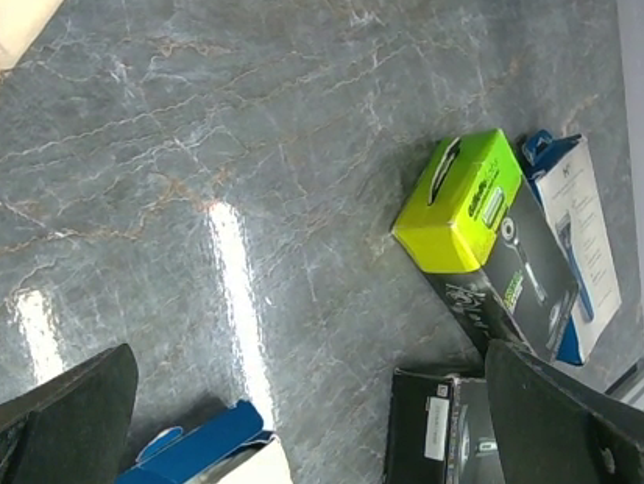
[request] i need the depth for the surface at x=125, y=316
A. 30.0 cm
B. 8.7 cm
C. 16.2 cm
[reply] A. 30.0 cm
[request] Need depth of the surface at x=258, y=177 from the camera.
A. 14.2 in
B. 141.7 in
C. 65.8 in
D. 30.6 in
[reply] A. 14.2 in
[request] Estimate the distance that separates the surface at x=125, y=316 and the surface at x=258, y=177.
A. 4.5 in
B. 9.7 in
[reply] A. 4.5 in
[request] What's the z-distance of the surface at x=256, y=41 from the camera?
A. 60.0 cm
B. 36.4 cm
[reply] B. 36.4 cm
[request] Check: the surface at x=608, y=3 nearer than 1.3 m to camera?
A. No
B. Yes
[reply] B. Yes
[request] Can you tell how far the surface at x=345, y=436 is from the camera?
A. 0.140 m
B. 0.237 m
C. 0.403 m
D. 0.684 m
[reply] C. 0.403 m
